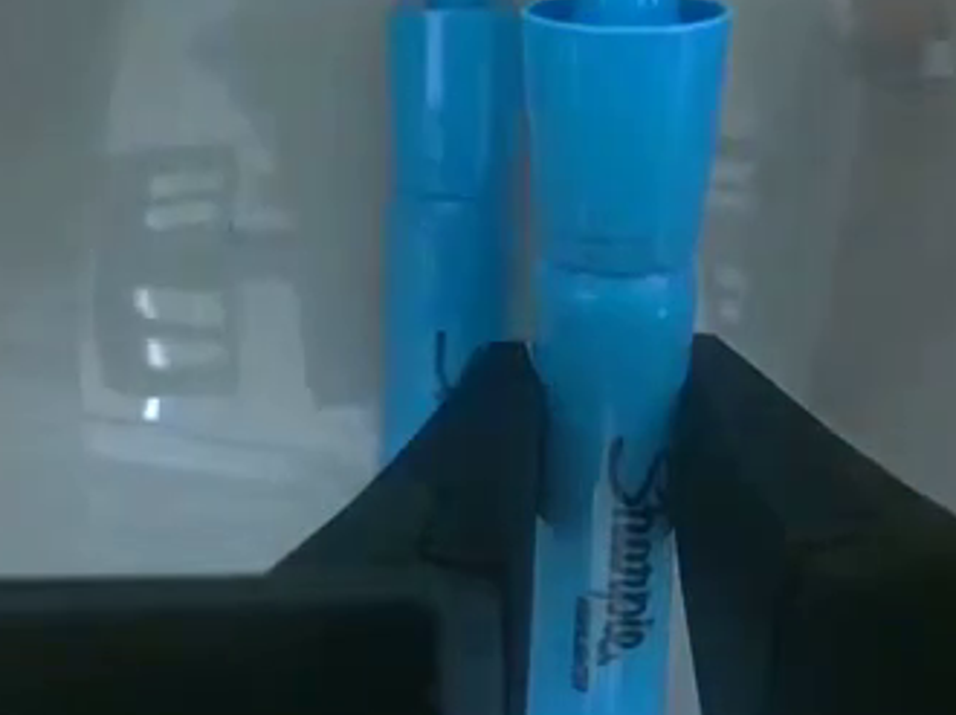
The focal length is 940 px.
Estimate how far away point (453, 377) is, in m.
0.115
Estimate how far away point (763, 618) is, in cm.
6.8
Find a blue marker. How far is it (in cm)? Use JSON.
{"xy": [453, 21], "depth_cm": 10.8}
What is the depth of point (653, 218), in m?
0.085
